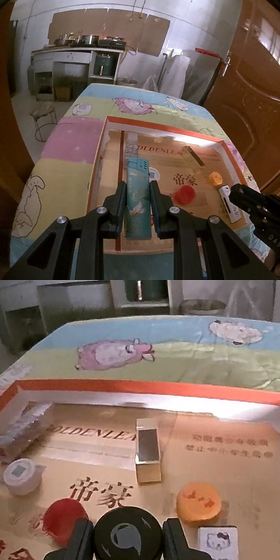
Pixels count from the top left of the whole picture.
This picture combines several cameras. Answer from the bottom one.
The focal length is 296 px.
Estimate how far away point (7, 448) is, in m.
0.24
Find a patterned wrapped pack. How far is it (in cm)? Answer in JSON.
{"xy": [21, 434], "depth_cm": 25.6}
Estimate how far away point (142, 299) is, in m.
1.55
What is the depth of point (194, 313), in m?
1.57
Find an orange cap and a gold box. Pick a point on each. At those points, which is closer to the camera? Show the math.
Orange cap: at (197, 500), depth ≈ 18.5 cm
Gold box: at (148, 455), depth ≈ 21.1 cm
Comparison: 18.5 < 21.1
Answer: orange cap
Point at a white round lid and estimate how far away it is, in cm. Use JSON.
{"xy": [22, 475], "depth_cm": 22.3}
